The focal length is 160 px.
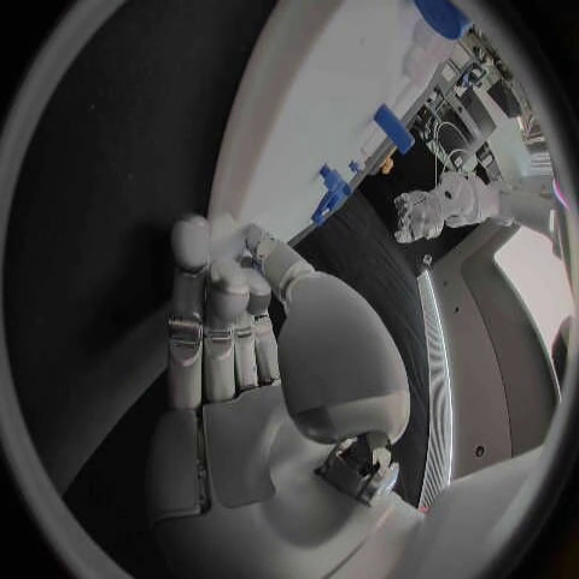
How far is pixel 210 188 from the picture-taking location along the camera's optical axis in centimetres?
6.9

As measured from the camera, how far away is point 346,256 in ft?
3.925

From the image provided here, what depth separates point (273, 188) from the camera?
0.076m

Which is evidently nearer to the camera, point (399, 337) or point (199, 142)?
point (199, 142)

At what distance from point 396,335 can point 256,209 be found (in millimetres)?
1445

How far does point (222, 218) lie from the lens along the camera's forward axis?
0.078 m

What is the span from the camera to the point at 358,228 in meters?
1.577

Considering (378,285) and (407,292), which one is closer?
(378,285)

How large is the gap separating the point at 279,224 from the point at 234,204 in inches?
3.47

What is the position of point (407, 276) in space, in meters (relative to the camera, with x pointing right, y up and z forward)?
(1.730, 0.144, 1.908)

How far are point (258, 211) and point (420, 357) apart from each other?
190.0 cm

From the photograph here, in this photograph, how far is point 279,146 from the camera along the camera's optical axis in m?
0.052

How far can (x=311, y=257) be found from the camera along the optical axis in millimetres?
962

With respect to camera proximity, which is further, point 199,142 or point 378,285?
point 378,285

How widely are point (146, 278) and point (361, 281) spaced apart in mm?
1267

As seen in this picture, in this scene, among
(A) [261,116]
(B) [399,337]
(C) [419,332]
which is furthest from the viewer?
(C) [419,332]

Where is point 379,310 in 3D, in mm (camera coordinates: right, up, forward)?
(733, -130, 1126)

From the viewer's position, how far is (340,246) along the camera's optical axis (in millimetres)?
1209

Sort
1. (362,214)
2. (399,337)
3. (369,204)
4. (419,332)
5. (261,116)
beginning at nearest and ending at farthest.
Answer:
(261,116), (399,337), (419,332), (362,214), (369,204)

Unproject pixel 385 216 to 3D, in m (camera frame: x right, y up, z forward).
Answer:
(1.727, 1.000, 2.363)

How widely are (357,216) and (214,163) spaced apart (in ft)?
6.547

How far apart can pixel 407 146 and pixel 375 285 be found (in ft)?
4.467

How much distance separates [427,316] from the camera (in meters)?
1.693
